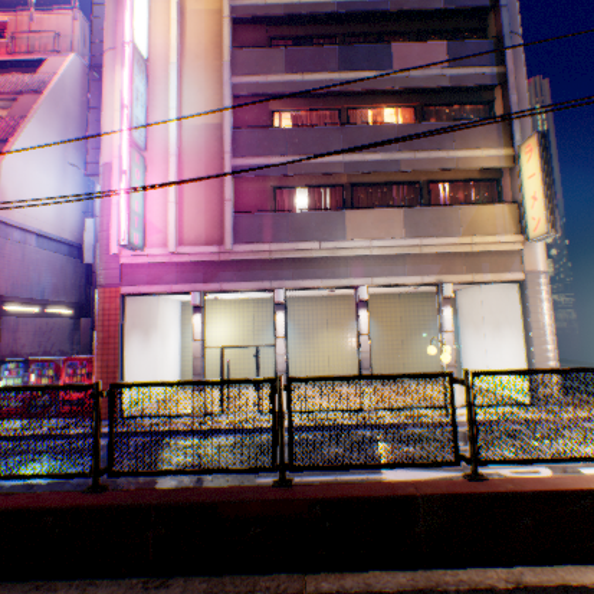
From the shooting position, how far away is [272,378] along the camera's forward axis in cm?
612

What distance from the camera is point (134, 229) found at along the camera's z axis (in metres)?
15.1

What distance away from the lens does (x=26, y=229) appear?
60.7ft

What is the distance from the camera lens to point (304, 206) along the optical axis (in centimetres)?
2213

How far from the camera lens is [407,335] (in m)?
23.2

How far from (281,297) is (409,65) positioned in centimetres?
971

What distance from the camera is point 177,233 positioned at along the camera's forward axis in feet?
53.1

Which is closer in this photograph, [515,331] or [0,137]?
[515,331]

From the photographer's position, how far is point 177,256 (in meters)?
16.2

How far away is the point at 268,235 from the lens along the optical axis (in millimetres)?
16001

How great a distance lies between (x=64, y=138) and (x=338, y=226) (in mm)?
14380

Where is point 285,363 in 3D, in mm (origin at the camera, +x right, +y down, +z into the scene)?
(-373, 2200, 15981)

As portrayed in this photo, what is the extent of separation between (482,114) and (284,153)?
8303mm

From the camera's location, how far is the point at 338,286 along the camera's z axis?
16.3 meters

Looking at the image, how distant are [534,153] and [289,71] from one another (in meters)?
8.96

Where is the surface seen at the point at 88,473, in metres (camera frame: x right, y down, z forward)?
(-2.65, 2.22, 6.14)

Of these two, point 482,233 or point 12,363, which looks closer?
point 482,233

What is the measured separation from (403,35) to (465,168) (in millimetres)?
6577

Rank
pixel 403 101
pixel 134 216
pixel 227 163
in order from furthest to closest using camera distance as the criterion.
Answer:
pixel 403 101, pixel 227 163, pixel 134 216

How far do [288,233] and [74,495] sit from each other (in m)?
11.4

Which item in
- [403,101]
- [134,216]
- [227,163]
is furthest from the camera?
[403,101]

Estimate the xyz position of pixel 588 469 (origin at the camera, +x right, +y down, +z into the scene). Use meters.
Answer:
(6.03, 3.52, 9.72)

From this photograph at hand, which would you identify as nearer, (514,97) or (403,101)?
(514,97)
